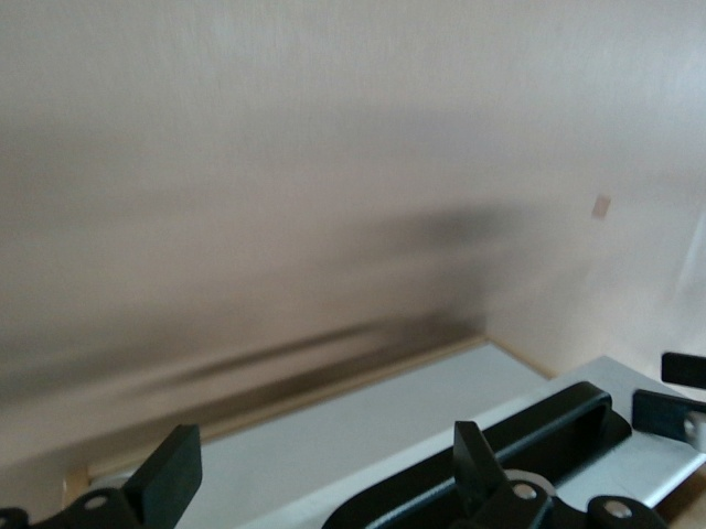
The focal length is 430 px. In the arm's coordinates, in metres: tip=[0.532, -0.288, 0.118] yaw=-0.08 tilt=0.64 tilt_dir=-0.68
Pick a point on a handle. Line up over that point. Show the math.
Handle: pixel (541, 424)
Going straight down, the gripper lands at: (229, 296)
Offset right in the picture ≈ 0.132 m
Offset up in the picture ≈ -0.063 m
Picture right, in the arm's axes = (cos(yaw), sin(yaw)) = (cos(-0.08), sin(-0.08)) = (0.997, -0.080)
Picture up, in the arm's axes = (-sin(yaw), cos(yaw)) = (0.080, 0.997)
Move = offset right × picture right + offset up × picture up = 0.132 × (0.997, -0.080) + (-0.063) × (0.080, 0.997) = (0.127, -0.073) m
Goal = tip + move = (0.532, -0.288) + (0.127, -0.073) = (0.659, -0.361) m
Length of the move = √(0.127² + (-0.073)²) = 0.146 m
Lined up before moving (within 0.02 m)? 0.146 ≥ 0.02, so no
